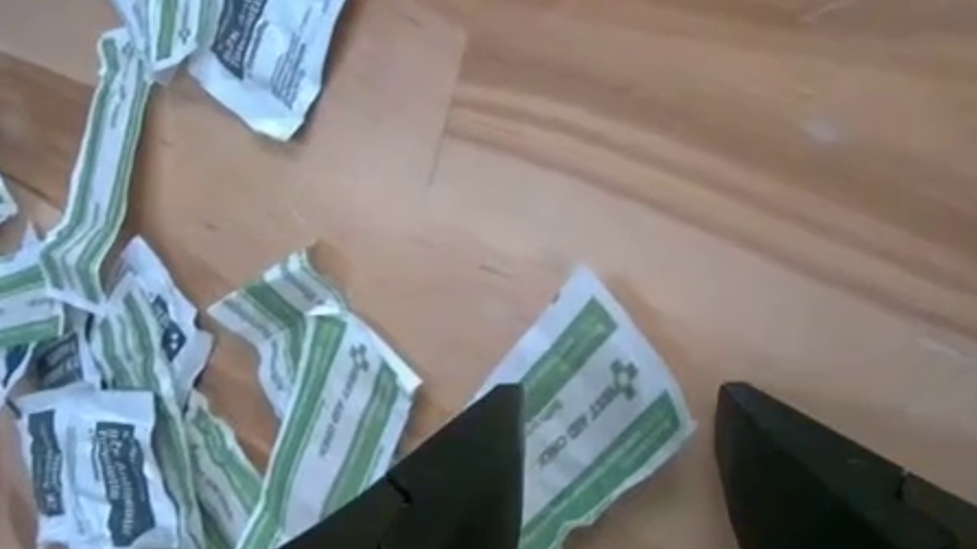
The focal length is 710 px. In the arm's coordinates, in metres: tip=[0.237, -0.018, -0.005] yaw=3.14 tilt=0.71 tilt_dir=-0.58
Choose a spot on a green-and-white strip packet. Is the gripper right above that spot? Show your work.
Green-and-white strip packet: at (584, 421)
Spot straight below the gripper: (648, 405)
Offset right in the image ≈ -0.012 m
Offset up in the image ≈ -0.004 m
Image right, in the arm's axes = (cos(yaw), sin(yaw)) = (cos(3.14), sin(3.14)) = (-1.000, 0.002)
Image up, in the arm's axes = (-sin(yaw), cos(yaw)) = (-0.002, -1.000)
Move = offset right × image right + offset up × image up = -0.012 × (-1.000, 0.002) + (-0.004) × (-0.002, -1.000) = (0.012, 0.004) m
Target = tip + move = (0.237, -0.018) + (0.012, 0.004) = (0.249, -0.014) m
Distance to move = √(0.012² + 0.004²) = 0.013 m
Lined up (within 0.02 m)? 0.013 < 0.02, so yes
